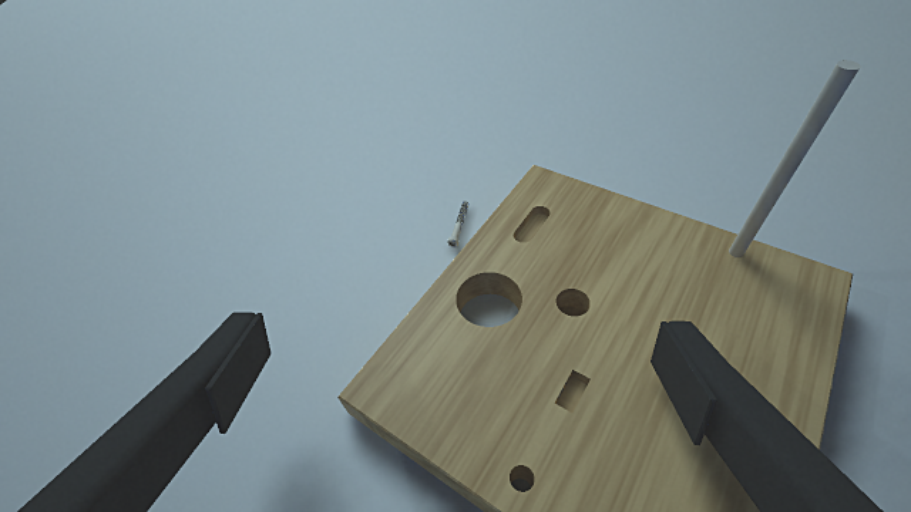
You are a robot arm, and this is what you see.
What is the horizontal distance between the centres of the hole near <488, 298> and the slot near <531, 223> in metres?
Approx. 0.038 metres.

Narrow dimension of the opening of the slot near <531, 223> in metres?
Approx. 0.007 metres.

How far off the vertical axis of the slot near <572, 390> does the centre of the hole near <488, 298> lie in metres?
Approx. 0.040 metres.

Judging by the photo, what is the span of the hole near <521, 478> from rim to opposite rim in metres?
Approx. 0.006 metres.

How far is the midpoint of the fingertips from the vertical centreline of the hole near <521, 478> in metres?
Approx. 0.035 metres.

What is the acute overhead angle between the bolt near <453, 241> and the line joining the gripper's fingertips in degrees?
Approx. 78 deg.

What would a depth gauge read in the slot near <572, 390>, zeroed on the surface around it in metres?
Approx. 0.004 metres.

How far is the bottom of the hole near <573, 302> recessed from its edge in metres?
Approx. 0.011 metres.

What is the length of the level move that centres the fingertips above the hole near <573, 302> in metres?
Approx. 0.041 metres.

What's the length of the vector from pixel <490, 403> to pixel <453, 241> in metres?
Approx. 0.072 metres.

